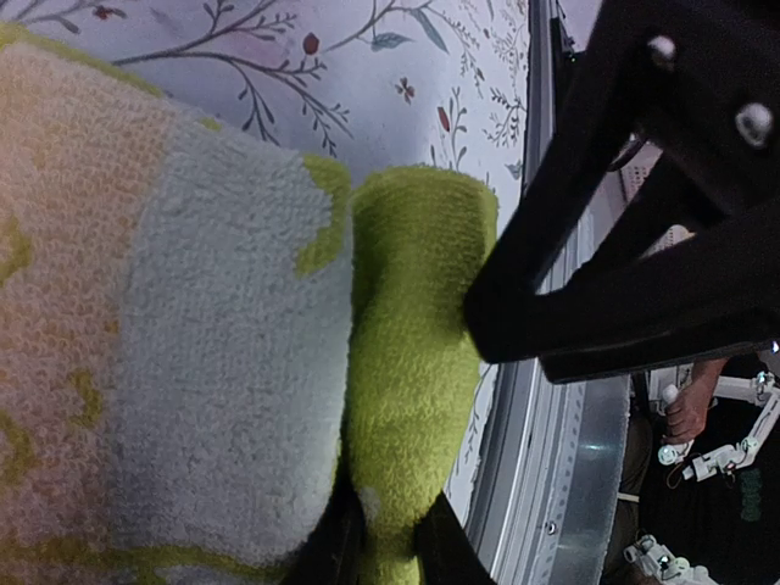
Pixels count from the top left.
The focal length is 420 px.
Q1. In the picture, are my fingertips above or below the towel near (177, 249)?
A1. In the picture, the fingertips are below the towel near (177, 249).

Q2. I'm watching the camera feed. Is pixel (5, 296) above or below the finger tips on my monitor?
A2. In the image, pixel (5, 296) is above the finger tips.

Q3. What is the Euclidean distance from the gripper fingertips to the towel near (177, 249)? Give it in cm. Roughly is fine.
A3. The distance separating the towel near (177, 249) from the fingertips is 8 centimetres.

